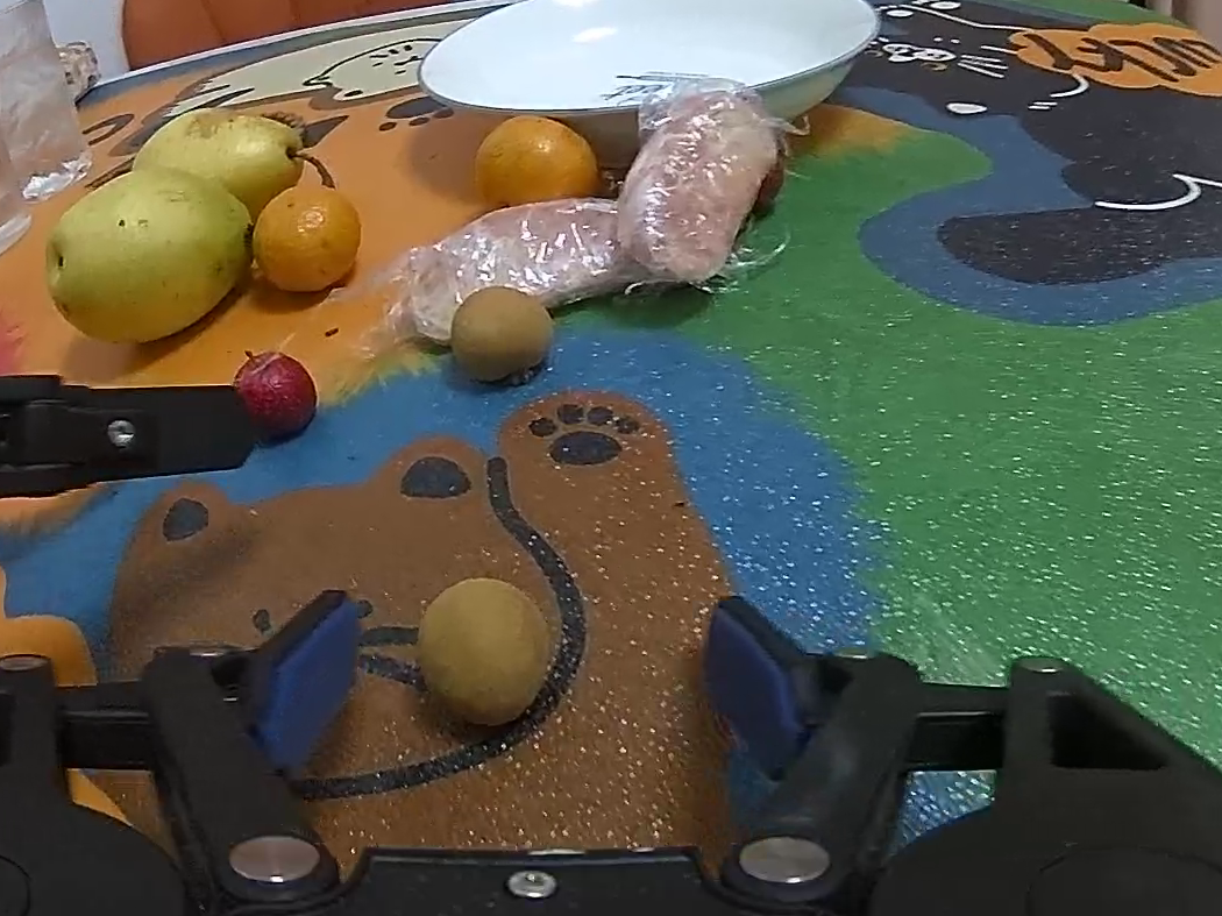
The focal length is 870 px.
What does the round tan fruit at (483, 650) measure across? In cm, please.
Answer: About 2.7 cm.
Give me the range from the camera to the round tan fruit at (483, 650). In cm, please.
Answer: About 15.7 cm.
